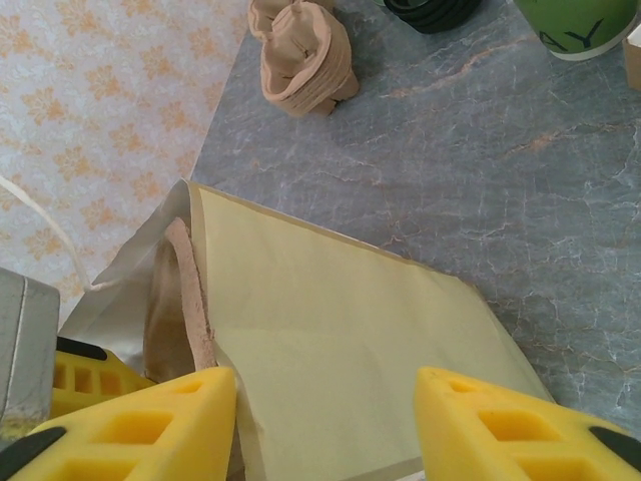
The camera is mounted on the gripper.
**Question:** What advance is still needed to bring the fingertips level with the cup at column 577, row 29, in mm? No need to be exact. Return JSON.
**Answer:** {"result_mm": 241}

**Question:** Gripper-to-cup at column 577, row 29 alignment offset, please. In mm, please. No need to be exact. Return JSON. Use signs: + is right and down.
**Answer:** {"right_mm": 178, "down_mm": -84}

